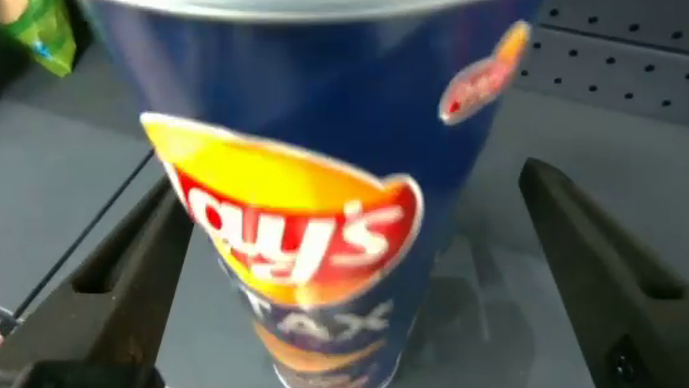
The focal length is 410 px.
What is the range offset of the spot at pixel (33, 115) behind the spot at pixel (524, 271)?
a) 2.8 inches b) 5.8 inches

a

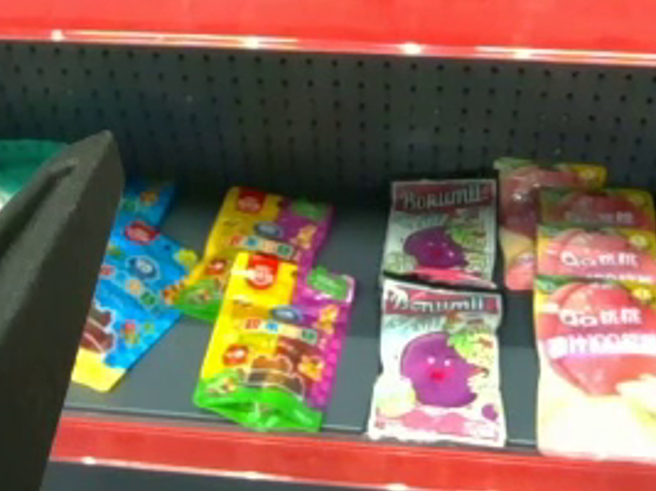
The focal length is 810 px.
What is the range offset of the spot at pixel (259, 114) behind the spot at pixel (509, 416)?
a) 7.1 inches b) 12.1 inches

a

